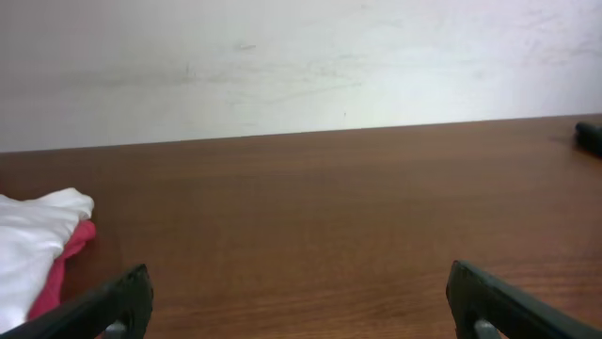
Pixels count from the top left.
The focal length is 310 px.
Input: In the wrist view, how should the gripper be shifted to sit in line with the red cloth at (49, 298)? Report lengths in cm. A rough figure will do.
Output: 23 left and 15 down
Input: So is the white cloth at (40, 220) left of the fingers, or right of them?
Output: left
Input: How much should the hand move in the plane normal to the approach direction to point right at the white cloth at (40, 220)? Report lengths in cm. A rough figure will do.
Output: 28 left and 12 down
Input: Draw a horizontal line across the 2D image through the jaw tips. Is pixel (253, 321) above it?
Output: no
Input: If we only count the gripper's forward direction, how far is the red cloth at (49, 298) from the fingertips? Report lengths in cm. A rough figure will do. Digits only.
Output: 12
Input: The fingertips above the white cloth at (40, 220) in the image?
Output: no
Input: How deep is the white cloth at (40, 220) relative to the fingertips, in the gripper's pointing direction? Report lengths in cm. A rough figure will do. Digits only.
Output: 19
